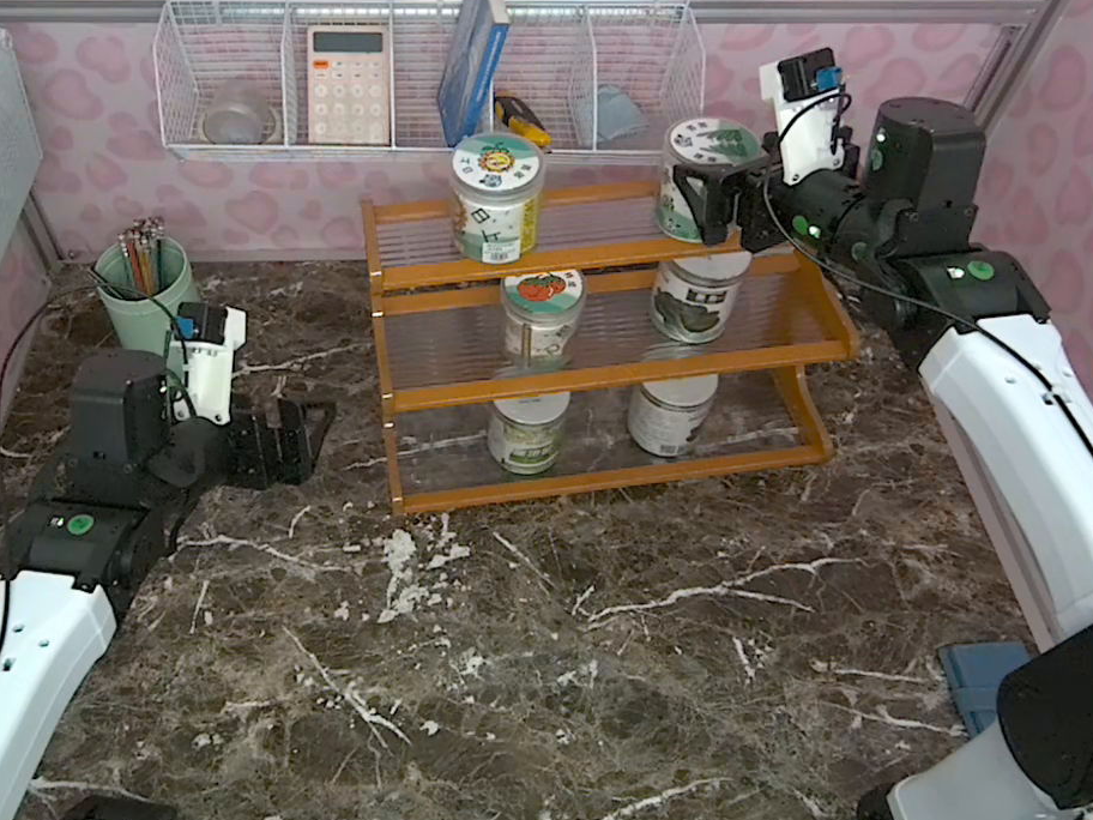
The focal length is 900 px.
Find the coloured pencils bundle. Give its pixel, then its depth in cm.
(142, 239), 100.8 cm
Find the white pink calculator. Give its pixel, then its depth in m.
(351, 98), 0.961 m
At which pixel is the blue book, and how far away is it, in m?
(479, 42), 0.873 m
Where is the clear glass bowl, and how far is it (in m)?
(235, 122), 0.972 m
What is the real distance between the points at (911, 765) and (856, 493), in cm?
28.2
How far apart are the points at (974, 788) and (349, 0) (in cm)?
85.1
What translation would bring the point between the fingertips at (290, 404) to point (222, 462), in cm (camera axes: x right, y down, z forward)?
-3.4, 3.4, -10.9
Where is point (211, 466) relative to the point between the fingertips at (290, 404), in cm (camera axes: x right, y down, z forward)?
-4.0, 3.6, -12.0
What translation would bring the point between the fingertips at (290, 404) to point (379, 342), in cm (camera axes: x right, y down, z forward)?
7.1, -5.3, 11.9
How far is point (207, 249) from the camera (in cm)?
127.1
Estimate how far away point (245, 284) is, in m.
1.205
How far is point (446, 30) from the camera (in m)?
0.985
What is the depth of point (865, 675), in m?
0.868
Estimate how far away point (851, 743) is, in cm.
82.7
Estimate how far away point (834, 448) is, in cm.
101.8
